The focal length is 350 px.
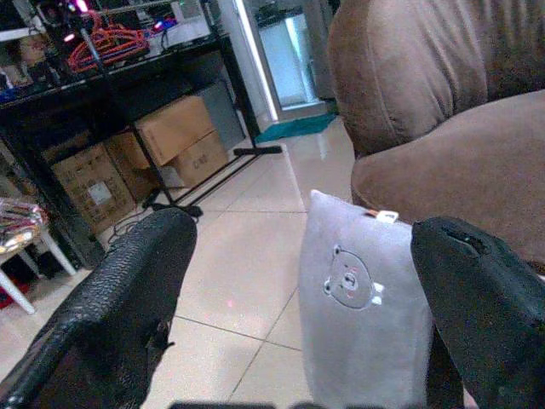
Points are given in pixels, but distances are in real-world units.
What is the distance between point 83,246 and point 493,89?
1476mm

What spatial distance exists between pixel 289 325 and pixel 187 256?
83.0 cm

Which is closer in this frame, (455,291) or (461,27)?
(455,291)

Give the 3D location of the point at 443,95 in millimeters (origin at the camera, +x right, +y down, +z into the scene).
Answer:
(335, -219, 693)

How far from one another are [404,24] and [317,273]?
487 mm

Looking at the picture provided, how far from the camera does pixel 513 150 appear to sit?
0.47 metres

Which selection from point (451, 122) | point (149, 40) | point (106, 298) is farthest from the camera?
point (149, 40)

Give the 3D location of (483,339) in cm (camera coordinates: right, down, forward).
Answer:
(4.2, 2.8, 7.1)

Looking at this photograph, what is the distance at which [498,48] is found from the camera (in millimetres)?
690

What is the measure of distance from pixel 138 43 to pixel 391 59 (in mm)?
1156

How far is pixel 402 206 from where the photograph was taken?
0.51 meters

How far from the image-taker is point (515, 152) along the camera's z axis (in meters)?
0.47

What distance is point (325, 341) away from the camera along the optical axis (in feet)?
1.67

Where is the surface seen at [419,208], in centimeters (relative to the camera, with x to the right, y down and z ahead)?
(20.2, 0.5, 48.9)

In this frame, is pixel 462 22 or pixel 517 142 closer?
pixel 517 142

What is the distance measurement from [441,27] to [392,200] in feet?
1.30

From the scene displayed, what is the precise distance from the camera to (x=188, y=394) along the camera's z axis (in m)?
0.79

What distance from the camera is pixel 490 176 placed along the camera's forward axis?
17.80 inches

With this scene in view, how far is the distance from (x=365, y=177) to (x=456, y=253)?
56.2 cm

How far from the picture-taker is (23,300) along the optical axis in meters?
1.26

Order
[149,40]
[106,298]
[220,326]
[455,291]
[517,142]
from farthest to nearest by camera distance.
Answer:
[149,40] > [220,326] > [517,142] > [455,291] > [106,298]

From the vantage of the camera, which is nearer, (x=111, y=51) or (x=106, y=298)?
(x=106, y=298)

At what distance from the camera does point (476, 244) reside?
2.96 inches
